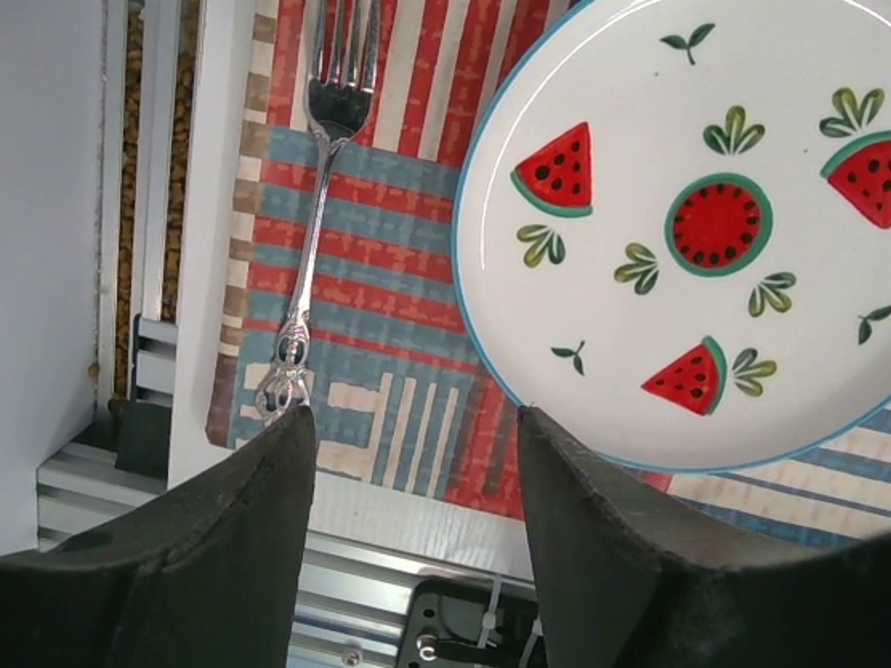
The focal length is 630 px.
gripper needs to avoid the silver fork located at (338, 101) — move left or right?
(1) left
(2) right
(2) right
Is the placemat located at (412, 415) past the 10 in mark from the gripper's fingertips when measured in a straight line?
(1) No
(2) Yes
(1) No
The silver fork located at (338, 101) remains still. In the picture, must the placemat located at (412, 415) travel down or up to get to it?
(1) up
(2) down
(1) up
